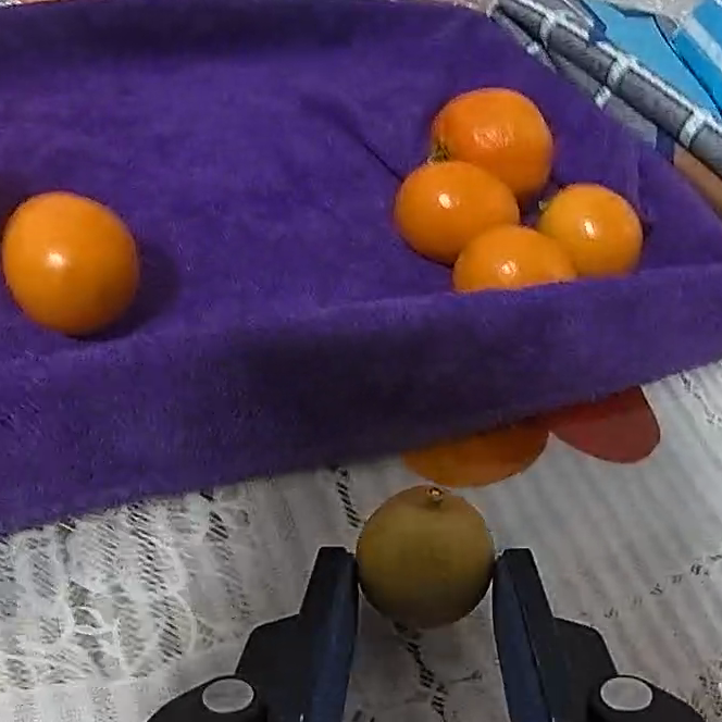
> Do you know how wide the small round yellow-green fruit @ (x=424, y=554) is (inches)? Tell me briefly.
Something like 1.0 in.
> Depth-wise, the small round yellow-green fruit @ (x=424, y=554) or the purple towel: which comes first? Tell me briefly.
Going with the small round yellow-green fruit.
